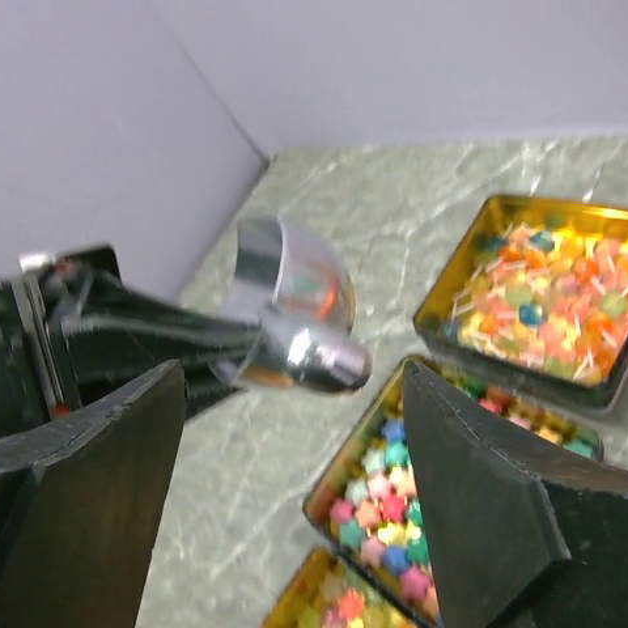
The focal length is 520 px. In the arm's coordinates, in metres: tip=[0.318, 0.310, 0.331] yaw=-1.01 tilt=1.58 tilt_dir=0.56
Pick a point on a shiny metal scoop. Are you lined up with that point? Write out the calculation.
Shiny metal scoop: pixel (292, 291)
Spot straight below the gripper: (520, 596)
Error right in the image ≈ 0.001 m
Error up in the image ≈ 0.029 m
Image right, in the arm's axes = (cos(yaw), sin(yaw)) = (cos(-1.01), sin(-1.01)) = (0.532, -0.847)
Image up, in the arm's axes = (-sin(yaw), cos(yaw)) = (0.847, 0.532)
Move = error right · image right + error up · image up = 0.001 · (0.532, -0.847) + 0.029 · (0.847, 0.532) = (0.025, 0.015) m
Target = tip + move = (0.318, 0.310) + (0.025, 0.015) = (0.343, 0.325) m
Length of the move = √(0.025² + 0.015²) = 0.029 m
Lined up (within 0.02 m)? 0.029 ≥ 0.02, so no
